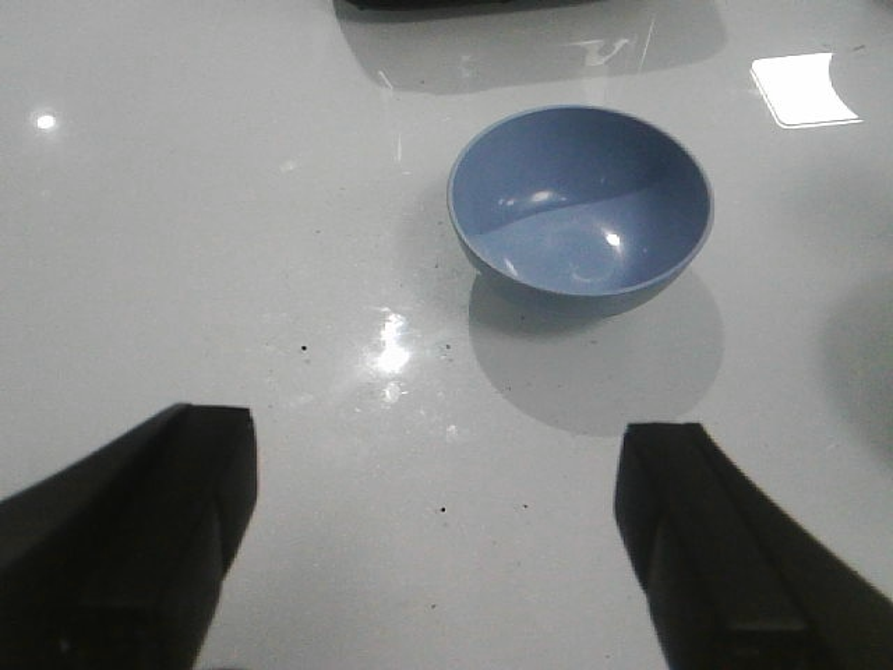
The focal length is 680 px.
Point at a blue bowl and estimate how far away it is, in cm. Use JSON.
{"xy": [581, 208], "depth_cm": 41.3}
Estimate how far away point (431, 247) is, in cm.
41.0
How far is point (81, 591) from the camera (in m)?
0.072
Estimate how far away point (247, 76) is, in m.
0.515
